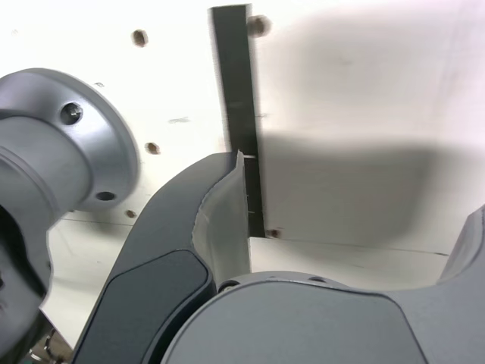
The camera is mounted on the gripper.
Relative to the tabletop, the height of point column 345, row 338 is 13 centimeters.
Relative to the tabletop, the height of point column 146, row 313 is 13 centimeters.
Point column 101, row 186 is 2 centimeters above the tabletop.
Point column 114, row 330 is 13 centimeters above the tabletop.
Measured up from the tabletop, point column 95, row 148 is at 2 centimeters.
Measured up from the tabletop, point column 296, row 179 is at 0 centimeters.
